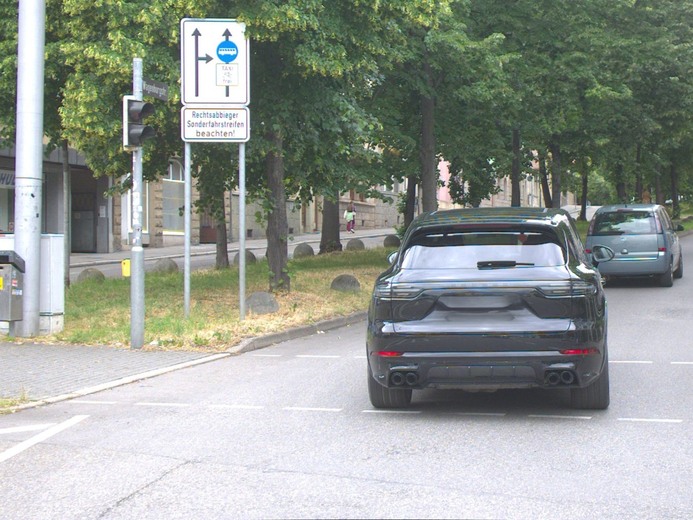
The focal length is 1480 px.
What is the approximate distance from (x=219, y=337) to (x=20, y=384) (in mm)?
4017

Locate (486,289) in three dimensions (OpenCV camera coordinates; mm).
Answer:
(1048, 218, 11085)

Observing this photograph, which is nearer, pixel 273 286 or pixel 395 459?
pixel 395 459

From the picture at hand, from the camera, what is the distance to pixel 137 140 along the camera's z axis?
19868mm

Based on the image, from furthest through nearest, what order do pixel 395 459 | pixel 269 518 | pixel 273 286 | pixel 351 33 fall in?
pixel 273 286, pixel 351 33, pixel 395 459, pixel 269 518

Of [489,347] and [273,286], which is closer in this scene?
[489,347]

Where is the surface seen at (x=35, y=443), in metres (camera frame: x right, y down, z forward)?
(-2.23, 1.30, 10.69)

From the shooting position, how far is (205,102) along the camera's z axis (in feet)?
63.6

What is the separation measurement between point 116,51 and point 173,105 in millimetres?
1040

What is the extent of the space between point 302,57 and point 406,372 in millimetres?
10067

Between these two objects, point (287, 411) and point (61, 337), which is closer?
point (287, 411)

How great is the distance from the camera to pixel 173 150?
20829mm

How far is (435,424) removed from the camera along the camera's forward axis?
38.2ft

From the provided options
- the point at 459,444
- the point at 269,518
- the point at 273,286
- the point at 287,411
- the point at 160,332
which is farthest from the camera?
the point at 273,286

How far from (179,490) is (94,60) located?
481 inches

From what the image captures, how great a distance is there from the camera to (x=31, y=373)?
15.2 metres

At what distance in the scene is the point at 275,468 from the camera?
9551 mm

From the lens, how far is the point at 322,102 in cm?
2098

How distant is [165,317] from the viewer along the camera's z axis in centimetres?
1981

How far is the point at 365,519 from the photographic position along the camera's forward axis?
7.84 m

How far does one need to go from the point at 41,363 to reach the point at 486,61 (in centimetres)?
1117

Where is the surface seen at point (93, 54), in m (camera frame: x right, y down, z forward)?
(-3.43, -2.76, 20.15)

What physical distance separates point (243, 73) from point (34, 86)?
4.35m
